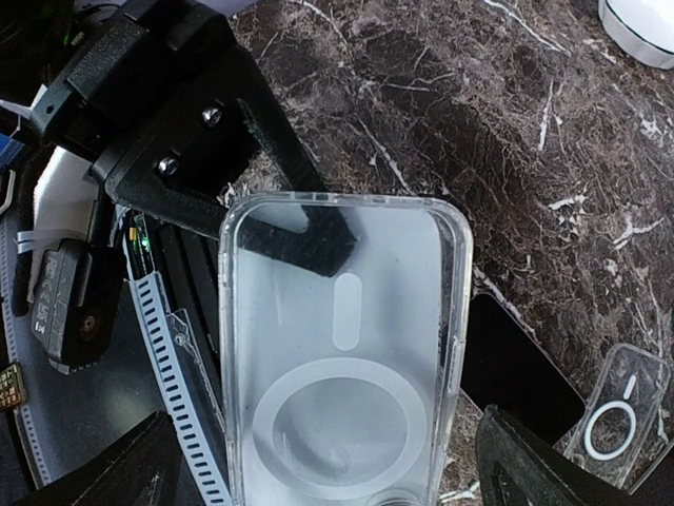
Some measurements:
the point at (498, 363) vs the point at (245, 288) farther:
point at (498, 363)
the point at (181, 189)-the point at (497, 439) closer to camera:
point at (497, 439)
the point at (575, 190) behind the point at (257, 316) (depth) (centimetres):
16.4
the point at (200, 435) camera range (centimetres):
32.4
